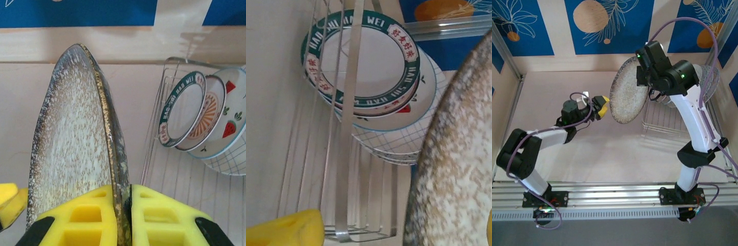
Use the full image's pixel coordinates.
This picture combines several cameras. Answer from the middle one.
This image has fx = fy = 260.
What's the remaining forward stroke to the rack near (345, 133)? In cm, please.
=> Around 18.4 centimetres forward.
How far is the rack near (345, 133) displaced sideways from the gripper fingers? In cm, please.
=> About 6.5 centimetres to the left, I think.
